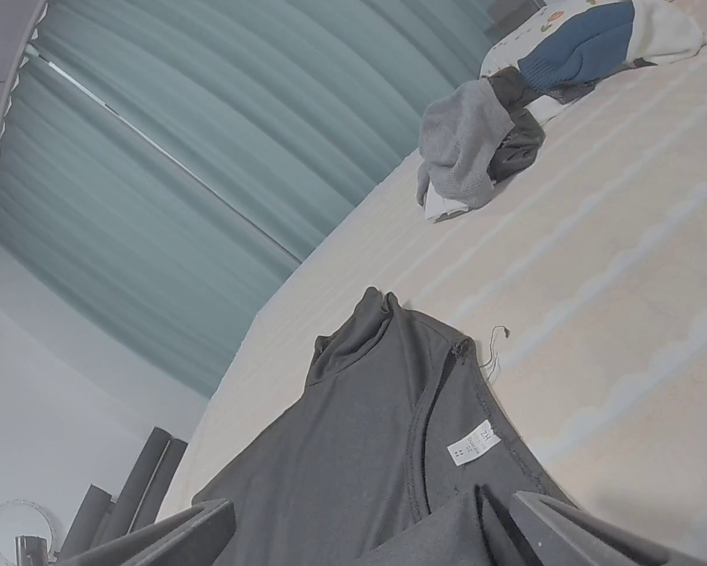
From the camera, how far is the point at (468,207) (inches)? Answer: 15.9
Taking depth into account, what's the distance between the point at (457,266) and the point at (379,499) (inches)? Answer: 9.8
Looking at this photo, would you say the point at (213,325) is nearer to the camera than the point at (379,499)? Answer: no
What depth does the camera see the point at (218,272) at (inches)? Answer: 72.8
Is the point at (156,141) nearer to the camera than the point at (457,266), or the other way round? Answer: point at (457,266)
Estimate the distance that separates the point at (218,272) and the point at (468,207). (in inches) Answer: 69.3
